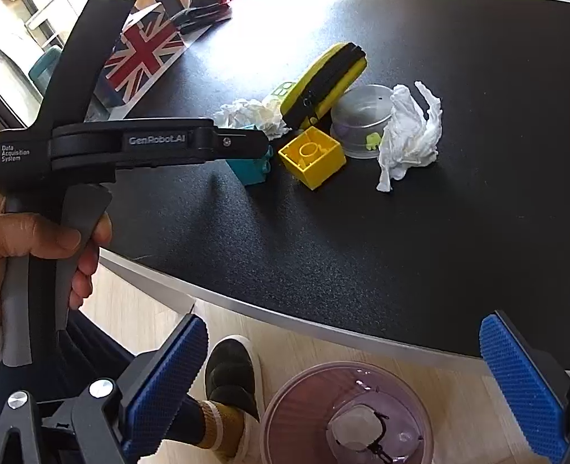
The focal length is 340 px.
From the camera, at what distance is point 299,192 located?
9.27 inches

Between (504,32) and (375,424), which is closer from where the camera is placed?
(504,32)

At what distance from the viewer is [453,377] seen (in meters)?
0.50

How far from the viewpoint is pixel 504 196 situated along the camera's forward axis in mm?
173

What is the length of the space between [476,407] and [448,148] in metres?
0.48

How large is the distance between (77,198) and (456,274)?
0.21 meters

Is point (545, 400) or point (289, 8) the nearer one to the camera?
point (545, 400)

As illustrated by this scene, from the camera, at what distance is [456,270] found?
0.16 meters

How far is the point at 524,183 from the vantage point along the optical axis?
171mm

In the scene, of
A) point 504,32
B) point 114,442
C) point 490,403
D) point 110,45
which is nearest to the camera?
point 114,442

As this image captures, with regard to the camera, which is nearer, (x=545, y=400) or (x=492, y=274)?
(x=545, y=400)

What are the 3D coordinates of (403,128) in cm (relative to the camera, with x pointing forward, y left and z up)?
(18.4, -6.7, 6.0)

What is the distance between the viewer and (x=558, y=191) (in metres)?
0.16

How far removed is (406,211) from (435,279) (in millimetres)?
48

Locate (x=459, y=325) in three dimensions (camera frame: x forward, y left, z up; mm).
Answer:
(149, -85, -47)

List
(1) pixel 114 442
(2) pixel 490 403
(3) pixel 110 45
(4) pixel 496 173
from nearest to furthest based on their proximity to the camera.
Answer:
(1) pixel 114 442 < (3) pixel 110 45 < (4) pixel 496 173 < (2) pixel 490 403

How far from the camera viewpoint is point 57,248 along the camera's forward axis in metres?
0.16

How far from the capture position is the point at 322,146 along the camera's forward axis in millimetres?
230

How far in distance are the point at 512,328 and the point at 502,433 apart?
20.80 inches

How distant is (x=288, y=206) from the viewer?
0.23 meters

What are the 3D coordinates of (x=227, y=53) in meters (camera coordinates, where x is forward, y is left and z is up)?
(0.426, 0.087, 0.243)

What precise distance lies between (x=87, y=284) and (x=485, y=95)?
0.31 m

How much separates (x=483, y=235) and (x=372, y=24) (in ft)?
0.98
